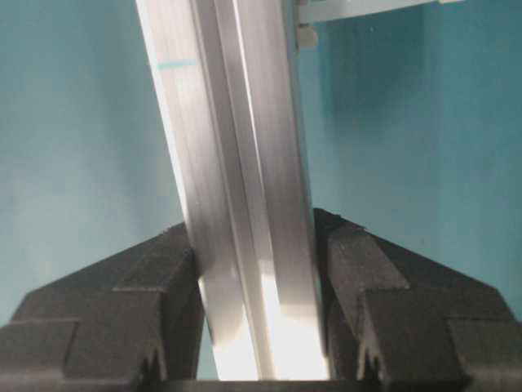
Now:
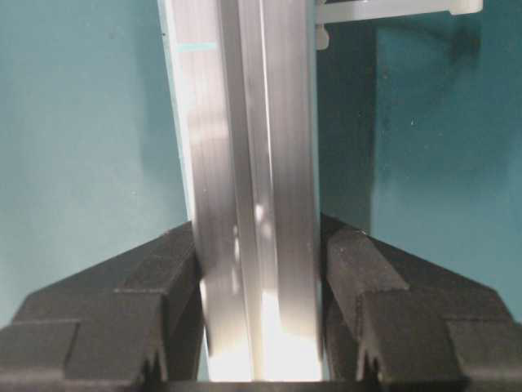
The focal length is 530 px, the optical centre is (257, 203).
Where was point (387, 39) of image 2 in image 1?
out of view
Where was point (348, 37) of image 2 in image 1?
out of view
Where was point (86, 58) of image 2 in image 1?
out of view
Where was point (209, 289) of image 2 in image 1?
moved
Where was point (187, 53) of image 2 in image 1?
moved
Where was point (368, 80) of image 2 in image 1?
out of view
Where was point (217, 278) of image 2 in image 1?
moved
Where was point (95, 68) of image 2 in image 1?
out of view
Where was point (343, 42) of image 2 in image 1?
out of view
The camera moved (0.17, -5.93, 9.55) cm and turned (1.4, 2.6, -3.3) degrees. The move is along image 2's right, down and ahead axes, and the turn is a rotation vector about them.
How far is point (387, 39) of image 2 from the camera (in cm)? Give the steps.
Same point in image 1: out of view, so can't triangulate
Depth ~ 15.7 cm
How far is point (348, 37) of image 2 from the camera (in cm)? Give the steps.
Same point in image 1: out of view, so can't triangulate
Depth ~ 15.7 cm
